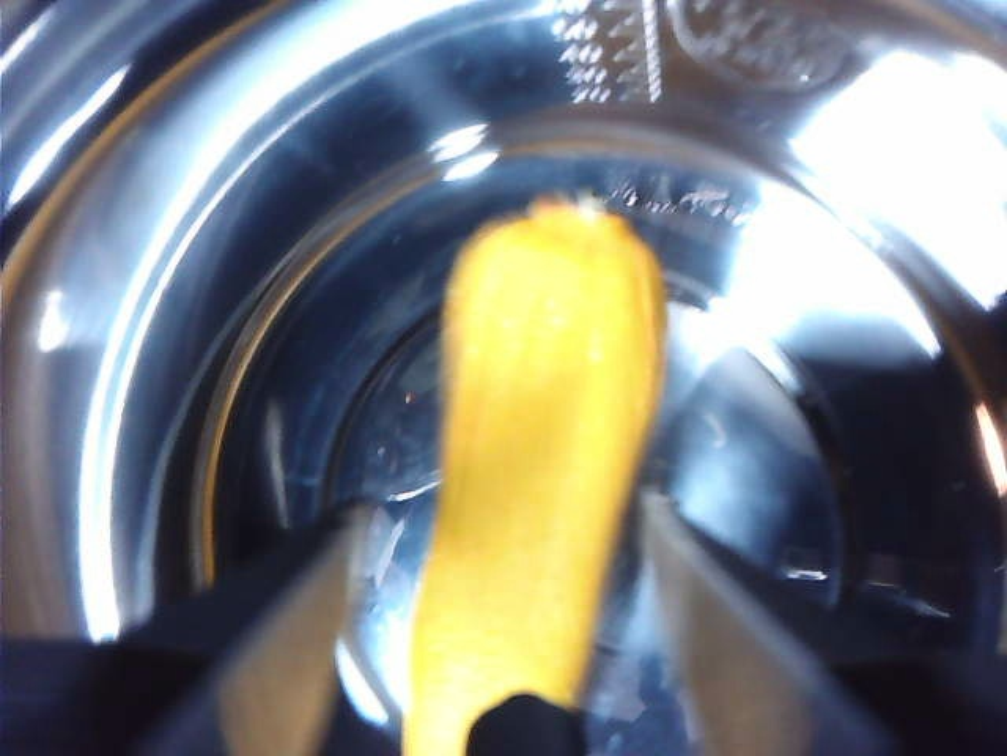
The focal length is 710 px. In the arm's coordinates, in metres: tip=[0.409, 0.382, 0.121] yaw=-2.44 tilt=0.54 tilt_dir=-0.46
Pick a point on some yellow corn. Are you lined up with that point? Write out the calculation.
Yellow corn: pixel (543, 457)
Where the gripper would land: (522, 545)
Gap right in the picture: about 0.004 m
Gap up in the picture: about 0.015 m
Picture right, in the arm's axes = (cos(yaw), sin(yaw)) = (cos(-2.44), sin(-2.44)) = (-0.764, -0.645)
Picture up, in the arm's axes = (-sin(yaw), cos(yaw)) = (0.645, -0.764)
Move = gap right * picture right + gap up * picture up = 0.004 * (-0.764, -0.645) + 0.015 * (0.645, -0.764) = (0.007, -0.014) m
Goal = tip + move = (0.409, 0.382) + (0.007, -0.014) = (0.416, 0.368) m
Length of the move = sqrt(0.007^2 + (-0.014)^2) = 0.016 m
Lined up (within 0.02 m)? 0.016 < 0.02, so yes
